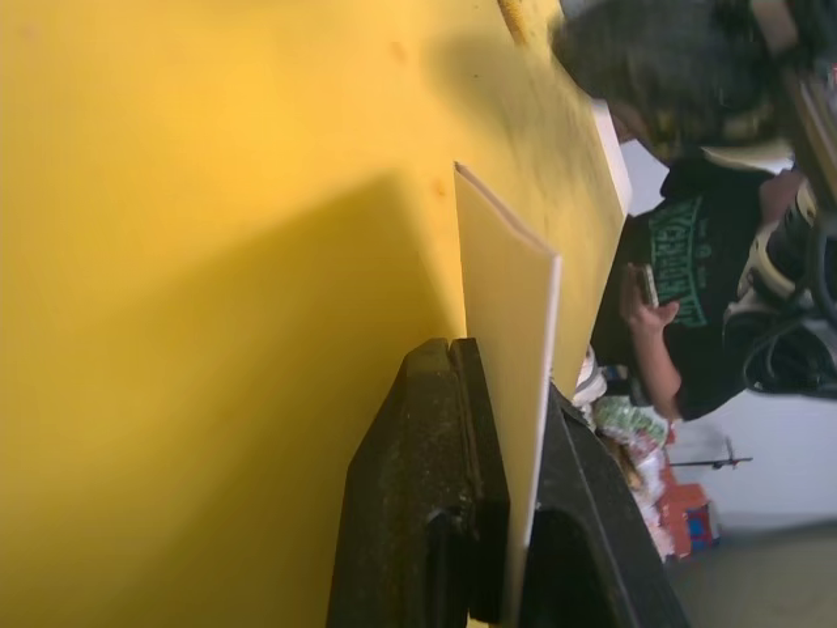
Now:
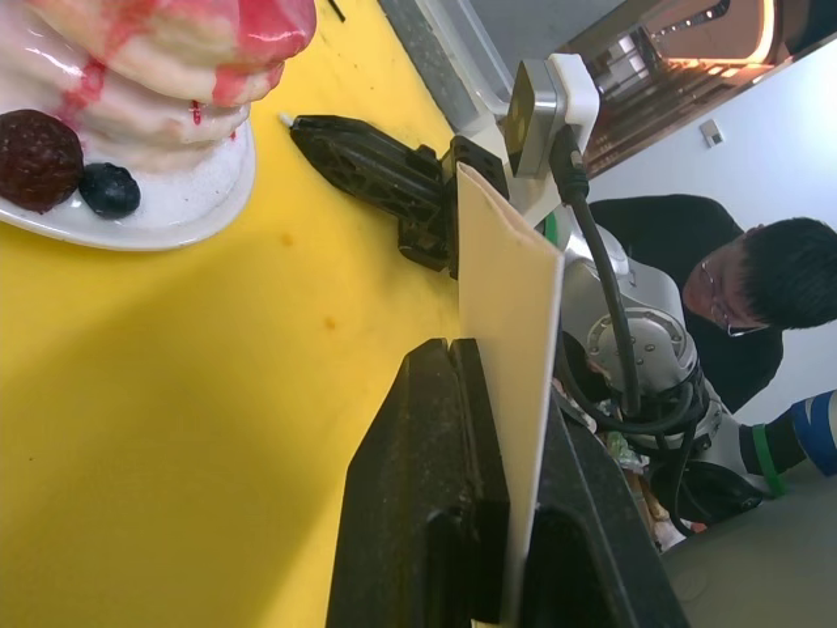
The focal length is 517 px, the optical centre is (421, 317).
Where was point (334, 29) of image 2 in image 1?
out of view
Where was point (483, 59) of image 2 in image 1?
out of view
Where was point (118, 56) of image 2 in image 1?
out of view
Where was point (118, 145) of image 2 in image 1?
out of view
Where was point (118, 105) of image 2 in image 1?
out of view
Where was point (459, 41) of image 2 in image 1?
out of view
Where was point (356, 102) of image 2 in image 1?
out of view
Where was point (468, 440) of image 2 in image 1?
on the gripper
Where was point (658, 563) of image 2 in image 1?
on the gripper
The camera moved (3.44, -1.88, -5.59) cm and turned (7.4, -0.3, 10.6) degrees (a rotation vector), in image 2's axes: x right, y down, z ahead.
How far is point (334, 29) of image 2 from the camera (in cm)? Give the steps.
In image 1: out of view, so can't triangulate
Depth ≈ 31.1 cm
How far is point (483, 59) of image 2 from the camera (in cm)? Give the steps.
In image 1: out of view, so can't triangulate
Depth ≈ 49.0 cm
